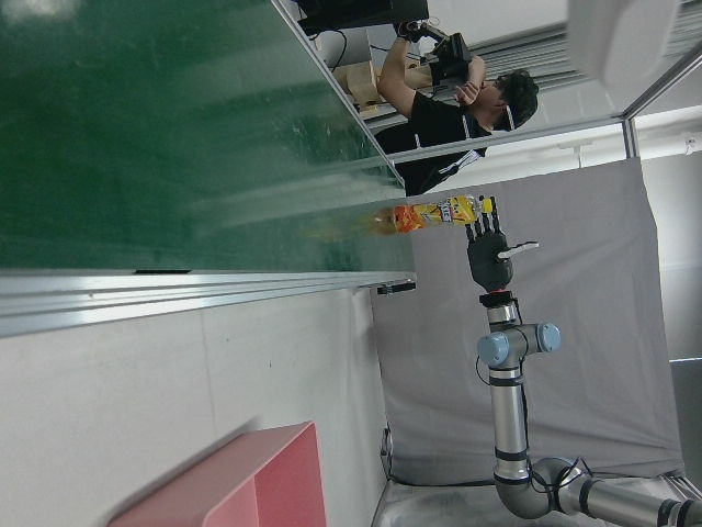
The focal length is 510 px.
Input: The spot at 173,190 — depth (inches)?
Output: Somewhere near 9.8in.
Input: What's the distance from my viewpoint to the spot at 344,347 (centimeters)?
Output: The depth is 136.7cm.
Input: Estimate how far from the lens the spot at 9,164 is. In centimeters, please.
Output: Its depth is about 15.8cm.
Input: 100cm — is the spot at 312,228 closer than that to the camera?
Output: yep
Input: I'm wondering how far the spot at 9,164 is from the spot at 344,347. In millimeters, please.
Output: Around 1239mm, point to point.
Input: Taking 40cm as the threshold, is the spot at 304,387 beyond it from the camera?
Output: yep
